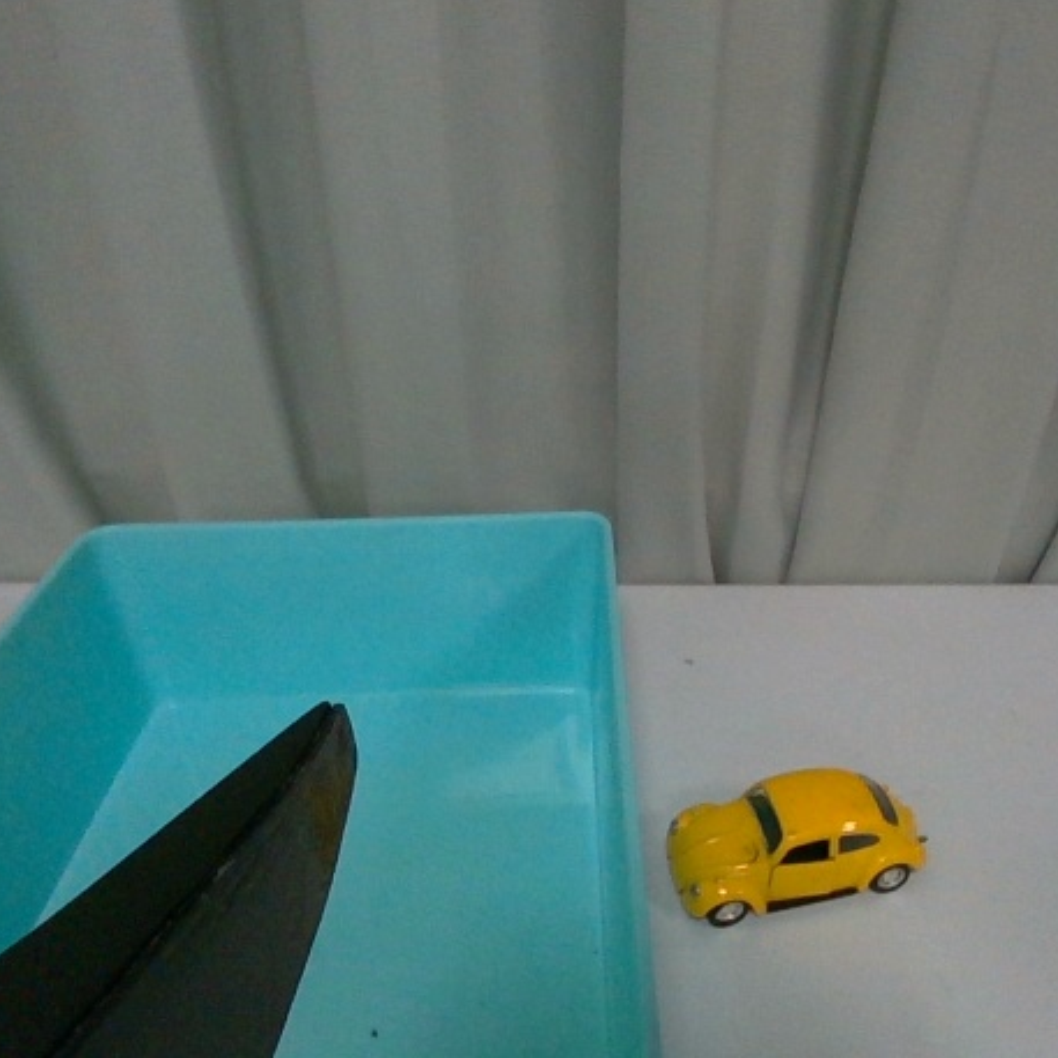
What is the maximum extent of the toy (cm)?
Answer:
10.3 centimetres
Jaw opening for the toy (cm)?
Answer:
5.0 centimetres
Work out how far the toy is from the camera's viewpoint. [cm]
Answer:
36.0 centimetres
